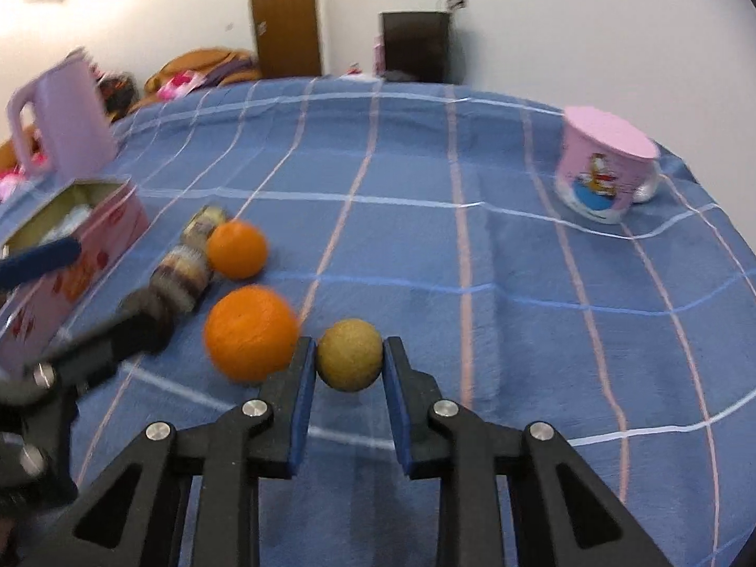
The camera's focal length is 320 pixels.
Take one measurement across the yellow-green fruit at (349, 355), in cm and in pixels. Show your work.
Physical span ≈ 2.7 cm
Endpoints: (349, 318), (349, 391)
Apparent span = 391 - 318 = 73 px
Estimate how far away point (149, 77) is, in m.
2.949
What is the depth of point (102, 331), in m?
0.078
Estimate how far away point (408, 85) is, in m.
0.344
